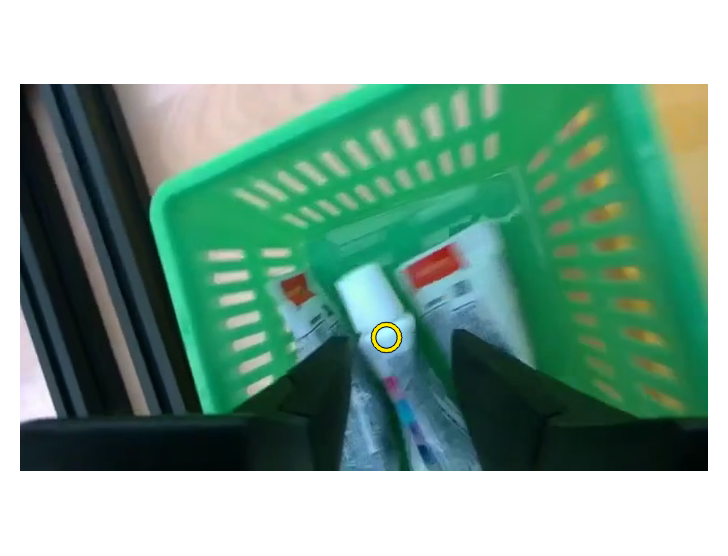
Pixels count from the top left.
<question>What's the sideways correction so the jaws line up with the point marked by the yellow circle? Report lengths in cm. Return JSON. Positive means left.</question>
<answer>{"left_cm": 0.4}</answer>
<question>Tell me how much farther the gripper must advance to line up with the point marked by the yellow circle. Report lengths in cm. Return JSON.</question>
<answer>{"result_cm": 0.7}</answer>
